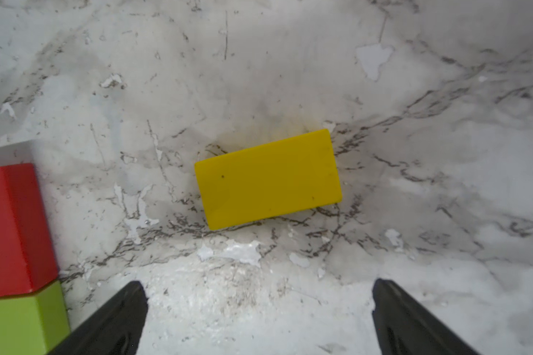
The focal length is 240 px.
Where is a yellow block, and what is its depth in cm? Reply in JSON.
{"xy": [267, 178], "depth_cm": 10.6}
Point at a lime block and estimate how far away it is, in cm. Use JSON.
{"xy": [25, 326], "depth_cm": 12.4}
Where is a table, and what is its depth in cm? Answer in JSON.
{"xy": [469, 168], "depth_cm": 11.3}
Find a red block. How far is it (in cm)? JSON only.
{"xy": [6, 224], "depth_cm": 11.9}
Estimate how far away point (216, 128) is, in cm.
12.1
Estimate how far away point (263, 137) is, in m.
0.119
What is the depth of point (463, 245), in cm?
11.6
